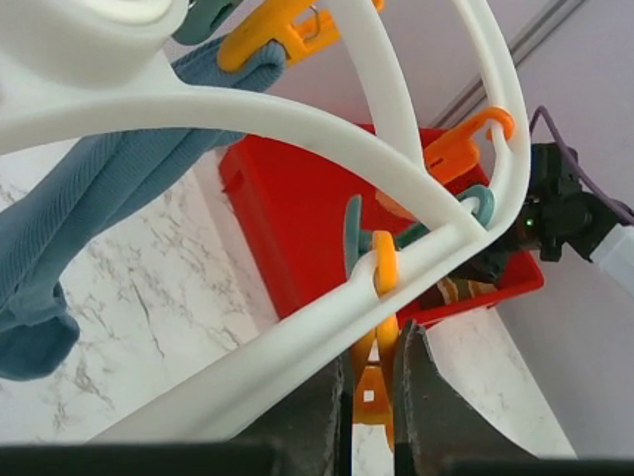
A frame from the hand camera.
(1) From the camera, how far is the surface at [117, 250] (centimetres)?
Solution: 60.6
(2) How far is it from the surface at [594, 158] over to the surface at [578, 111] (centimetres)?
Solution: 7.3
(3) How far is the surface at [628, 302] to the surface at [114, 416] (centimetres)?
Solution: 67.0
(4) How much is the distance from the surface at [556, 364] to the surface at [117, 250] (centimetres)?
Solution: 65.7
